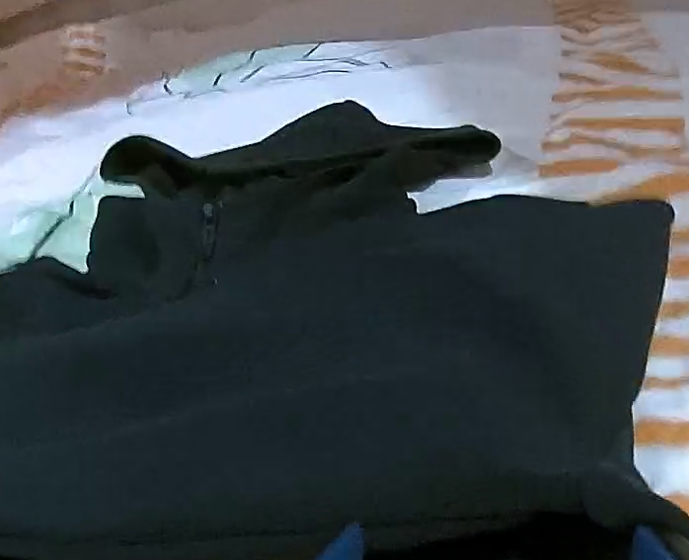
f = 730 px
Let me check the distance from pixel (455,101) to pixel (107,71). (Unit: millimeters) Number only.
809
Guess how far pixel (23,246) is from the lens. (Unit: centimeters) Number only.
52.4
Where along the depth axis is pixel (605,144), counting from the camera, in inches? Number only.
17.0
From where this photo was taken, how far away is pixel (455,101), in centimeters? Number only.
56.1
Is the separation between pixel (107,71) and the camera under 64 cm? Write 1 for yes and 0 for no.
0
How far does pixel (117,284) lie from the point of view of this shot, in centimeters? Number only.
38.1
